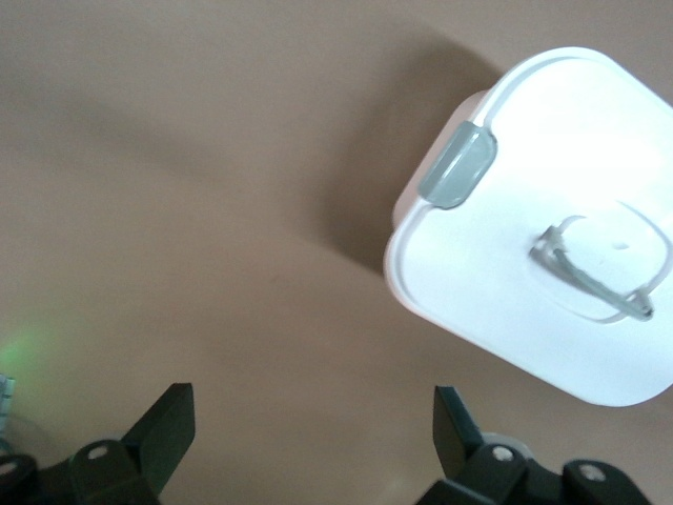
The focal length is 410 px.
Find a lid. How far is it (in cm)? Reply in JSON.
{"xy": [531, 247], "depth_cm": 35.1}
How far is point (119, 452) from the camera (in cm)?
10.7
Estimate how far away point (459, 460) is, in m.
0.12
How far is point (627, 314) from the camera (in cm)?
37.0
